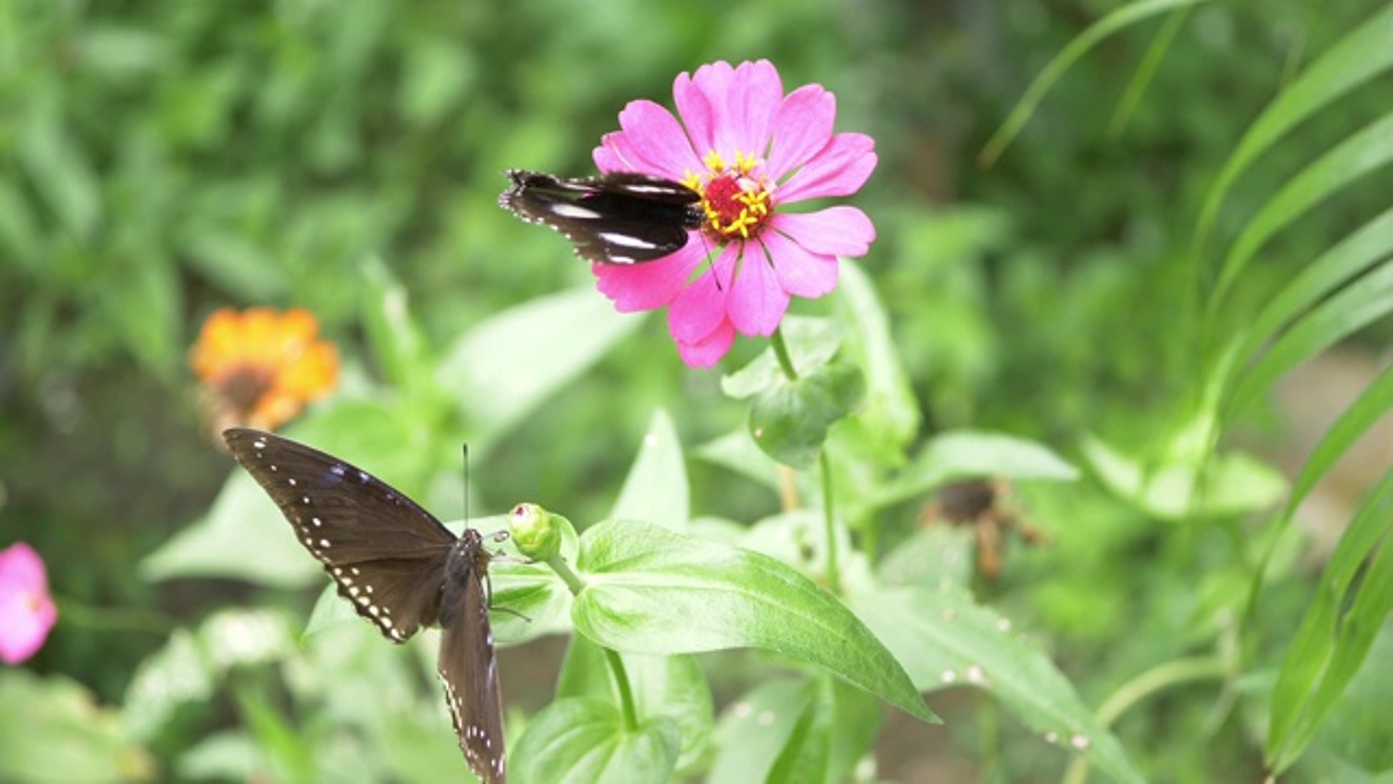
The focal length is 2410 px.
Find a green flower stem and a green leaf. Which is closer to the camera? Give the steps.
Green flower stem: pixel (823, 467), depth ~ 54.0 cm
Green leaf: pixel (721, 608), depth ~ 48.0 cm
Comparison: 48.0 < 54.0
Closer to the camera: green leaf
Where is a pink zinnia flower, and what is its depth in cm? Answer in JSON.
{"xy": [741, 203], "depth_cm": 49.6}
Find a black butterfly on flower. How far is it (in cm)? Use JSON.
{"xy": [608, 212], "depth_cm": 47.1}
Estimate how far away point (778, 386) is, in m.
0.523
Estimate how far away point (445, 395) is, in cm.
80.1
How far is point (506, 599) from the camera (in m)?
0.506
